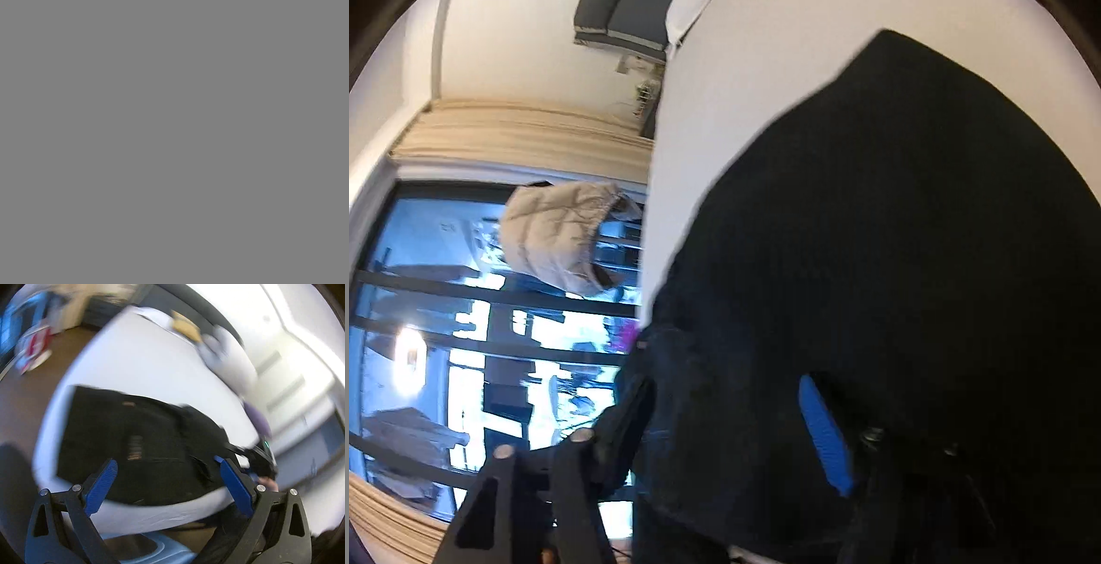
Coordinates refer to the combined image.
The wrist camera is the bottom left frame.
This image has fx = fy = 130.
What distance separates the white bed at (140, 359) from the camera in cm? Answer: 53.7 cm.
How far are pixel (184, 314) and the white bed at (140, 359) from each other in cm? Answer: 158.7 cm.
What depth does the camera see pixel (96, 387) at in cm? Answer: 31.4 cm.
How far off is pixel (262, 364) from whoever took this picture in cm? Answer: 216.0 cm.
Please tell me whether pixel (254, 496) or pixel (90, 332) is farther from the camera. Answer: Pixel (90, 332).
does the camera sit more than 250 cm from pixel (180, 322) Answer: No.
